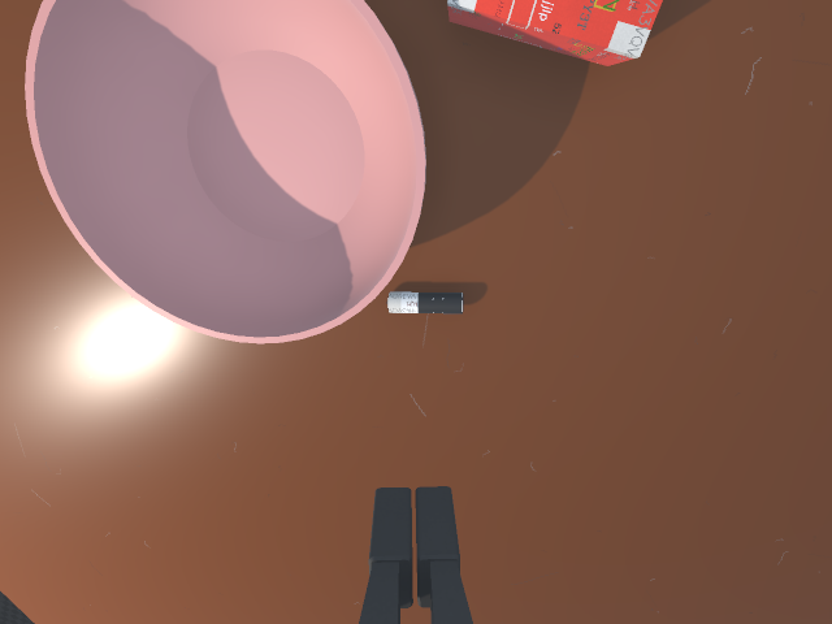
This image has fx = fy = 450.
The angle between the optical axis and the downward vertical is 25°.
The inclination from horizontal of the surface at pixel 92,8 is 79°.
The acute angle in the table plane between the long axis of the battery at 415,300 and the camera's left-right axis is 1°.
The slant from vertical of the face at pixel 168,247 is 32°.
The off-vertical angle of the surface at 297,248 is 53°.
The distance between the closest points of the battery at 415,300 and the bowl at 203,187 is 0.032 meters.
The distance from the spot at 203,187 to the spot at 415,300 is 0.154 meters.
